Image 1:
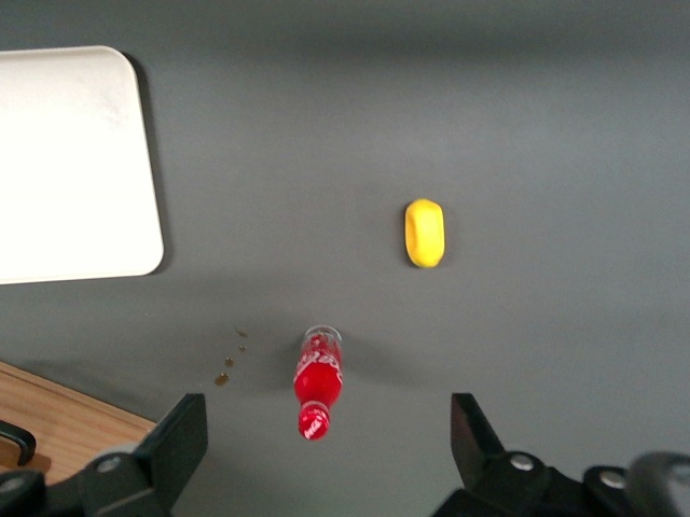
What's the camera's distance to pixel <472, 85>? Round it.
49 cm.
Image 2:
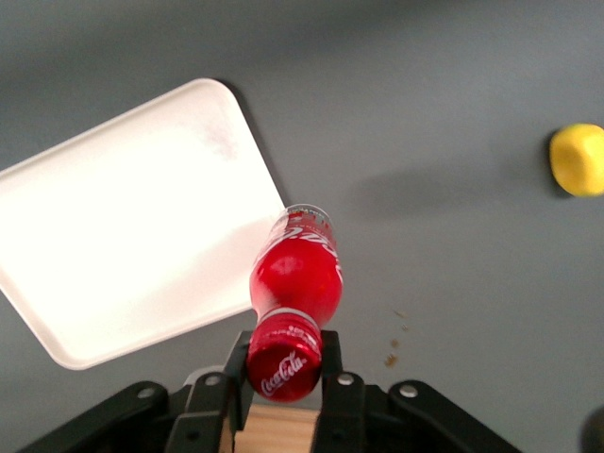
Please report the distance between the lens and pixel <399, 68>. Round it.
38 cm.
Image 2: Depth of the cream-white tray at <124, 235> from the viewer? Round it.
44 cm.
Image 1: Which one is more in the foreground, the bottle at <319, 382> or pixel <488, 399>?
The bottle at <319, 382>.
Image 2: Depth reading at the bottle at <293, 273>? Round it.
17 cm.
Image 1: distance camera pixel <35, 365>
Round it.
55 cm.
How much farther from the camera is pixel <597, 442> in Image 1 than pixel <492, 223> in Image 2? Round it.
16 cm.
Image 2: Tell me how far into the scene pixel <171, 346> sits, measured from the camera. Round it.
49 cm.
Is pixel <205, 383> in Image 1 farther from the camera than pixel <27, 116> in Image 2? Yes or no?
Yes.
